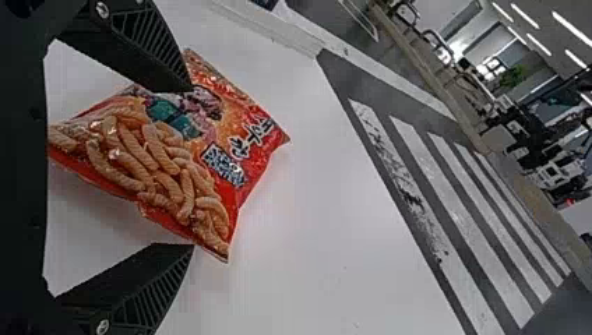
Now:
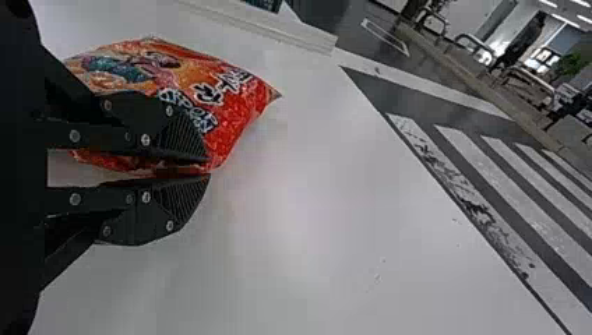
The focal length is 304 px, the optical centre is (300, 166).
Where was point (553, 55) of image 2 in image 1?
[501, 65]
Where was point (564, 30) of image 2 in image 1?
[514, 44]
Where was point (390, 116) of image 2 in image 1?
[351, 102]
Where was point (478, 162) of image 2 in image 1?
[420, 157]
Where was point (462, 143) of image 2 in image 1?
[411, 136]
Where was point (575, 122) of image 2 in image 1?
[504, 131]
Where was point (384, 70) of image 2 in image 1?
[352, 53]
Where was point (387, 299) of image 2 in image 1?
[348, 296]
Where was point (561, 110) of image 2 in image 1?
[497, 119]
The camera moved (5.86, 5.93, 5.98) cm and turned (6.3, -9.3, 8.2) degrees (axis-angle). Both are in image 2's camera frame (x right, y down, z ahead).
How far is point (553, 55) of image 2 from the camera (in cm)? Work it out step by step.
Same point in image 1: (501, 65)
Lens distortion: small
Without the rotation = (501, 65) rotated by (-6.3, 9.3, -8.2) degrees = (555, 57)
Shift in x = 555 - 553 = 2 px, too small to triangulate
Depth by eye ≈ 1134.9 cm
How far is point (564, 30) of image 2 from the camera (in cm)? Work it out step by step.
Same point in image 1: (514, 44)
Lens distortion: small
Without the rotation = (514, 44) rotated by (-6.3, 9.3, -8.2) degrees = (565, 33)
Shift in y = 33 - 30 = 3 px, too small to triangulate
Depth by eye ≈ 1114.4 cm
